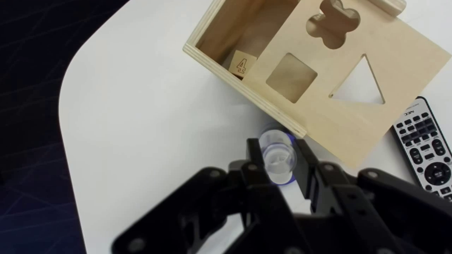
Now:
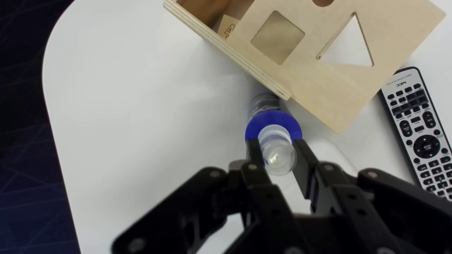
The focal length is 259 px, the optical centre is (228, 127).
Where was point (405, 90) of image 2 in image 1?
[413, 119]
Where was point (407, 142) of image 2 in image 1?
[418, 170]
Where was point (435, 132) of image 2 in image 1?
[445, 159]
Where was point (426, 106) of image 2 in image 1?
[435, 134]
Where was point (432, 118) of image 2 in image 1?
[441, 146]
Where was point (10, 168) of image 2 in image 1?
[16, 189]
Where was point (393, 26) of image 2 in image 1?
[402, 67]
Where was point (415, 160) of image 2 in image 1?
[427, 187]
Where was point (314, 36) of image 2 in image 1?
[326, 76]
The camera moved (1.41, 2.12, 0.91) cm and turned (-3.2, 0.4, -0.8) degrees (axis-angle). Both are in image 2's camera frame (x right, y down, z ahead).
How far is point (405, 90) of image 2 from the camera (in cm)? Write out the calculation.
Match in image 1: (413, 119)
Lens distortion: small
Corrected for the turn = (413, 119) rotated by (3.2, -0.4, 0.8) degrees = (411, 107)
Parallax in y = 107 - 90 = 17 px
Pixels from centre = 107 - 127 = -20 px
Depth = (focal length * move down - pixels from centre * move ahead) / parallax = (259 * 2.12 - (-20) * 0.91) / 17 = (549.08 - (-18.2)) / 17 = 567.28 / 17 = 33.4 cm
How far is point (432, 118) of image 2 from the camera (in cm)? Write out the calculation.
Match in image 1: (441, 146)
Lens distortion: small
Corrected for the turn = (441, 146) rotated by (3.2, -0.4, 0.8) degrees = (437, 134)
Parallax in y = 134 - 118 = 16 px
Pixels from centre = 134 - 127 = 7 px
Depth = (focal length * move down - pixels from centre * move ahead) / parallax = (259 * 2.12 - 7 * 0.91) / 16 = (549.08 - 6.37) / 16 = 542.71 / 16 = 33.9 cm
